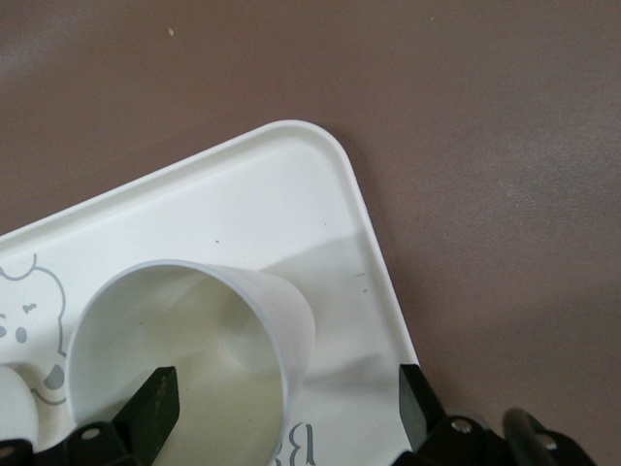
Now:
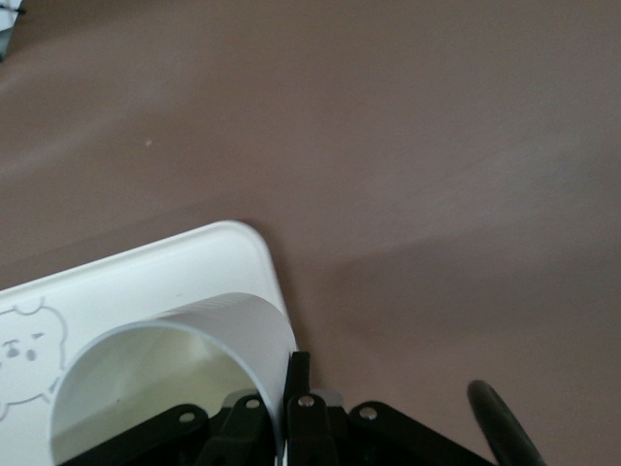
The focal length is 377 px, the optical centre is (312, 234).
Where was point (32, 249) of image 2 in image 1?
[22, 189]
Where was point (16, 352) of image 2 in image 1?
[4, 332]
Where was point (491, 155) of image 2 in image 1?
out of view
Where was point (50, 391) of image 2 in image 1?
[47, 385]
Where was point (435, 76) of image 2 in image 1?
out of view
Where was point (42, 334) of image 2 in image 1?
[35, 306]
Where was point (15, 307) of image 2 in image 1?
[1, 269]
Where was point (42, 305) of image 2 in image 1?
[34, 265]
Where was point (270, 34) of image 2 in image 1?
out of view
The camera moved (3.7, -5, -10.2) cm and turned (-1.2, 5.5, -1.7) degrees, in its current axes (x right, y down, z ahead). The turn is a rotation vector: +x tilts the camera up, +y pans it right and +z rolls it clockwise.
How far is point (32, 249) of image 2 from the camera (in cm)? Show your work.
Same point in image 1: (22, 189)
Lens distortion: small
Corrected for the turn = (22, 189) rotated by (1.2, -5.5, 1.7) degrees = (-40, 167)
Disparity in y = 167 - 249 = -82 px
Pixels from centre = 167 - 234 = -67 px
Depth = (focal length · move down - pixels from centre · move ahead) / disparity = (377 · (-5) - (-67) · (-10.2)) / (-82) = (-1885 - 683.4) / (-82) = -2568.4 / (-82) = 31.3 cm
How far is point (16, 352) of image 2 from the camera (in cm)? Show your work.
Same point in image 1: (4, 332)
Lens distortion: small
Corrected for the turn = (4, 332) rotated by (1.2, -5.5, 1.7) degrees = (-63, 322)
Disparity in x = -63 - 16 = -79 px
Pixels from centre = -63 - 312 = -375 px
Depth = (focal length · move right - pixels from centre · move ahead) / disparity = (377 · 3.7 - (-375) · (-10.2)) / (-79) = (1394.9 - 3825) / (-79) = -2430.1 / (-79) = 30.8 cm
